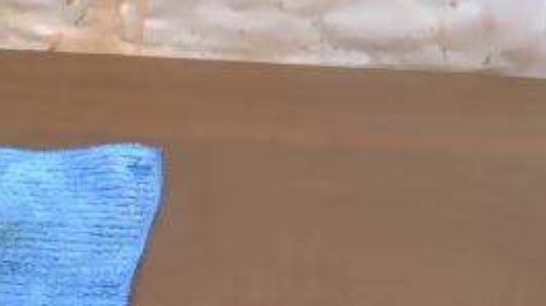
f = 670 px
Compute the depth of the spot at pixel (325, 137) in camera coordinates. From where the picture was taken, the spot at pixel (325, 137) is about 50.9 centimetres away.
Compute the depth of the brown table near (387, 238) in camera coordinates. From where the picture was taken, the brown table near (387, 238) is about 41.2 centimetres away.
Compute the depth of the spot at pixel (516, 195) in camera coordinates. From where the picture was taken, the spot at pixel (516, 195) is about 46.3 centimetres away.
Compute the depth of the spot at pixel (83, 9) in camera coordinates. From where the picture was taken, the spot at pixel (83, 9) is about 59.5 centimetres away.
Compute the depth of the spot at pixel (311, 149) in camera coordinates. From where the picture was taken, the spot at pixel (311, 149) is about 49.2 centimetres away.
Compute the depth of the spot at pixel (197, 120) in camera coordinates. From where the picture was taken, the spot at pixel (197, 120) is about 51.5 centimetres away.
